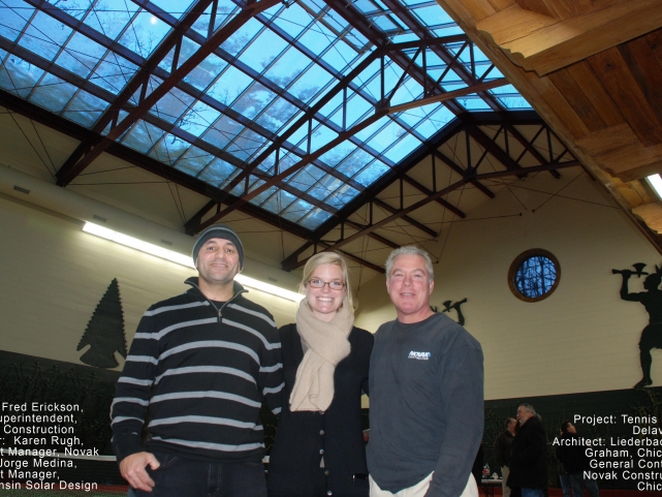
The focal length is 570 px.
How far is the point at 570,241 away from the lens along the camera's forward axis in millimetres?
15213

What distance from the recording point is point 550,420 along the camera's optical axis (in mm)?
14042

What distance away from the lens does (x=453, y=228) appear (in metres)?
18.3

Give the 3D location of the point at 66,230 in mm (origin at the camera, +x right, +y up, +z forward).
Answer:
(-6411, 426, 13842)

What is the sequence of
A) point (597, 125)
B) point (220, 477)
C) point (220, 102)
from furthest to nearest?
point (220, 102)
point (597, 125)
point (220, 477)

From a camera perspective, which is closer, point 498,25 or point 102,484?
point 498,25

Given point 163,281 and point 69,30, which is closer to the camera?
point 69,30

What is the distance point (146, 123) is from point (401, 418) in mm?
12456

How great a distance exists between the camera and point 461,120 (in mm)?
15442

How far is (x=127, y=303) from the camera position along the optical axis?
14.5 m

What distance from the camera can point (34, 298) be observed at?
42.3ft

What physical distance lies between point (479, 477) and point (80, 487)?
7257 mm

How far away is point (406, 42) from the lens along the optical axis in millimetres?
12381

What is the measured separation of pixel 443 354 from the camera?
212 centimetres

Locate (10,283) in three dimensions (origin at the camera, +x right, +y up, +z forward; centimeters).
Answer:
(-706, -77, 1259)

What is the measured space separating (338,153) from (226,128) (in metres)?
3.05

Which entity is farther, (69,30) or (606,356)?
(606,356)

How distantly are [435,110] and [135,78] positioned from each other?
739 centimetres

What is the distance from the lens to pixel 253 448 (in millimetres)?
2153

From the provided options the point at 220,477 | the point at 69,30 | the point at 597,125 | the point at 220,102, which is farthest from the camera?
the point at 220,102

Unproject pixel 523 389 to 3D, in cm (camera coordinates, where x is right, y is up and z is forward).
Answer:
(503, -368, 1494)

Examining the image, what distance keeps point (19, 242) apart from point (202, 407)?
41.8 feet

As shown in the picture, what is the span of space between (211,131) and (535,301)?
9539 millimetres
